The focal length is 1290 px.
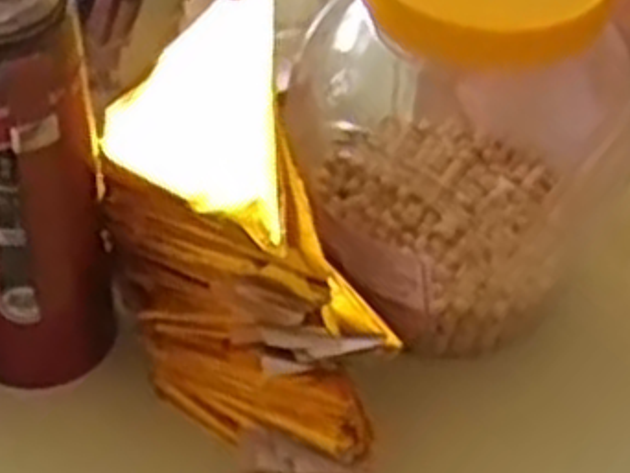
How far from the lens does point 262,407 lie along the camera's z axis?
522 millimetres

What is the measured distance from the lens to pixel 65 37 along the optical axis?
473 millimetres

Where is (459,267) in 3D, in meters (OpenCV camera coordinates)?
(0.064, 0.014, 0.571)

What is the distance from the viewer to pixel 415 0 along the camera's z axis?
474 mm

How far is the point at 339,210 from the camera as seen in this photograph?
1.893ft

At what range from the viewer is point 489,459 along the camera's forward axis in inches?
22.91

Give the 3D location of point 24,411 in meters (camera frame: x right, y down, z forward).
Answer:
(-0.126, 0.076, 0.565)

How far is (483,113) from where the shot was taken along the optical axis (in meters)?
0.632

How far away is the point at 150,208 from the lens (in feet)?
1.668

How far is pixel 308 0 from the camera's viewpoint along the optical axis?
0.671m

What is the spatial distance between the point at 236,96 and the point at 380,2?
0.123 meters

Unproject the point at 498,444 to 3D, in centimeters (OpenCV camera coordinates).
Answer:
(8.3, 9.4, 58.4)

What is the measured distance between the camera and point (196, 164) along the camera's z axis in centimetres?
61.4
